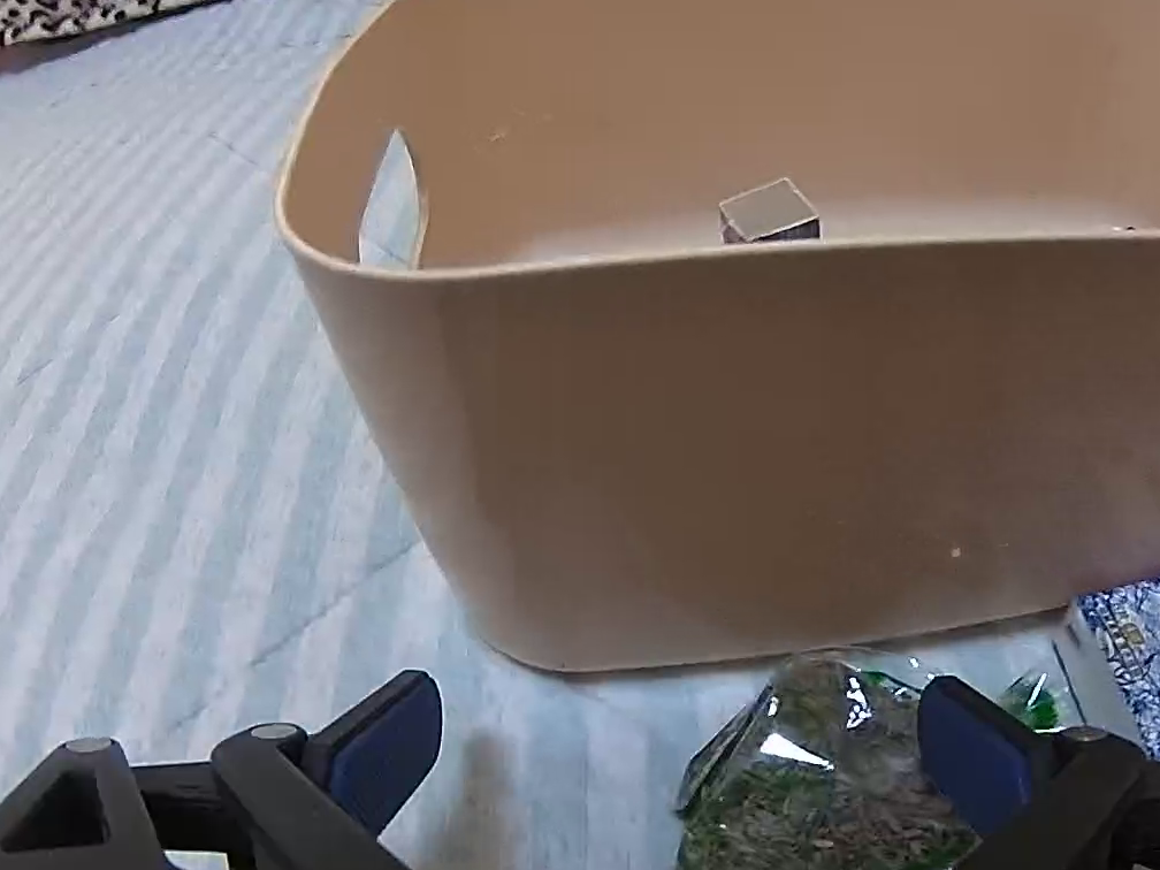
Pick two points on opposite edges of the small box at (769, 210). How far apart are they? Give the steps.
True span ≈ 2.7 cm
Opposite edges: (719, 213), (813, 208)
Span in pixels = sqrt((813 - 719)^2 + (213 - 208)^2) = 94 px
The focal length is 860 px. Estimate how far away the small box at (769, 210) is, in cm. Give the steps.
Depth = focal length * true span / span in pixels = 860 * 2.7 / 94 = 24.7 cm
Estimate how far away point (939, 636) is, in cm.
19.3
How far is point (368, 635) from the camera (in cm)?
19.6
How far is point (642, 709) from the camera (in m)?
0.18
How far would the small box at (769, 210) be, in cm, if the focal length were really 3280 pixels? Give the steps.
Depth = focal length * true span / span in pixels = 3280 * 2.7 / 94 = 94.2 cm
